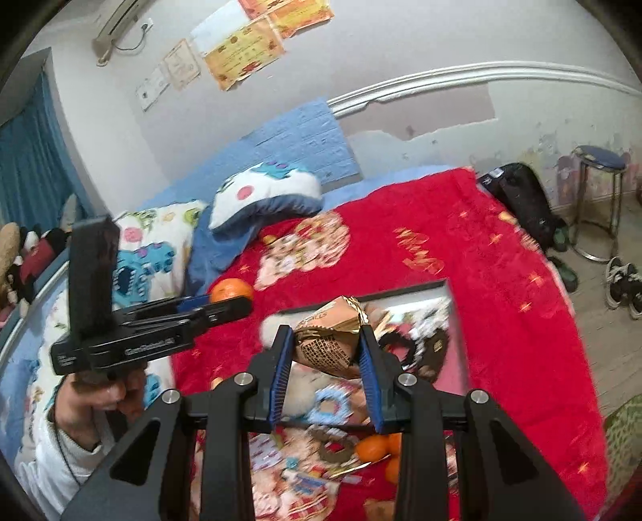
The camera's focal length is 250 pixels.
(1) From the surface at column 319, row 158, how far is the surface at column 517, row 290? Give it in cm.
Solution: Approximately 98.6 centimeters.
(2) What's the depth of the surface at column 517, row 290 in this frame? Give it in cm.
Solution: Approximately 30.4 centimeters.
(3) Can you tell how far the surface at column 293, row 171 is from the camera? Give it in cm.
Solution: Approximately 79.8 centimeters.
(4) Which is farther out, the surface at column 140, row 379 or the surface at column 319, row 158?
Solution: The surface at column 319, row 158.
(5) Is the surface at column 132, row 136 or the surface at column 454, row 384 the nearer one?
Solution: The surface at column 454, row 384.
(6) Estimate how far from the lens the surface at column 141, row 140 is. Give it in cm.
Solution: Approximately 110.2 centimeters.
